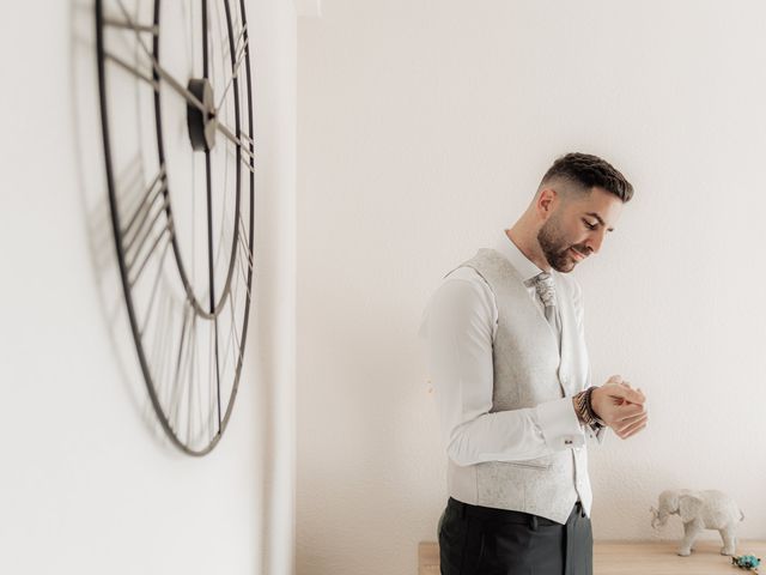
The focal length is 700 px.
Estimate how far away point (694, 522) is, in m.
1.931
